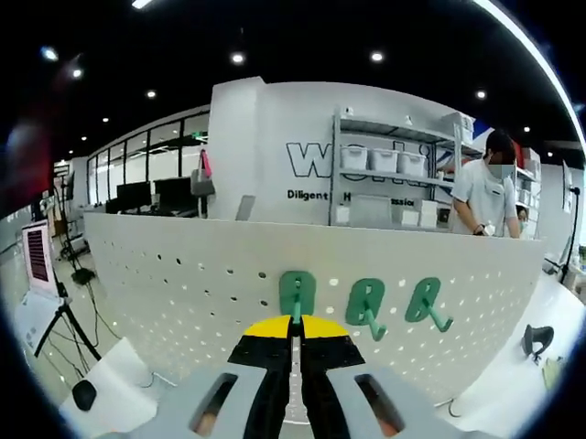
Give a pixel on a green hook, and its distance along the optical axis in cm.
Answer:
[296,294], 13.4 cm

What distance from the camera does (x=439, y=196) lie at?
219.0 cm

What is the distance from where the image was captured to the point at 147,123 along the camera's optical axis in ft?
9.506

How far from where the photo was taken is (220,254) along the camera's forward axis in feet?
0.441

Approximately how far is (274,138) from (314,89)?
92.5 centimetres

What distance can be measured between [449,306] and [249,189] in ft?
7.820

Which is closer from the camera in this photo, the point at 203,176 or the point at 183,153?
the point at 203,176

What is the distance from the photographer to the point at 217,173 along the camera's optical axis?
2324 mm

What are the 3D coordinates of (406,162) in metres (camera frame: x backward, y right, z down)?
(-1.684, 1.129, -0.656)

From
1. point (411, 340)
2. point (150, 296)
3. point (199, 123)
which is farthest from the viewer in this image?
point (199, 123)

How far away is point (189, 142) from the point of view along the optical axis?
9.722 ft

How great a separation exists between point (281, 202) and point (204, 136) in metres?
1.924

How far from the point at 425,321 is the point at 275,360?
14.4 centimetres

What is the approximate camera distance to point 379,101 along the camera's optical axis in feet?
6.881

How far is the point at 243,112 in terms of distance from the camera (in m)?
2.104

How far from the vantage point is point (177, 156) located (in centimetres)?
306.7

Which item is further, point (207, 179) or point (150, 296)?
point (207, 179)

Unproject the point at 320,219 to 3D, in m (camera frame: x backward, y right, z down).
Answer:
(-2.566, 0.330, -0.094)
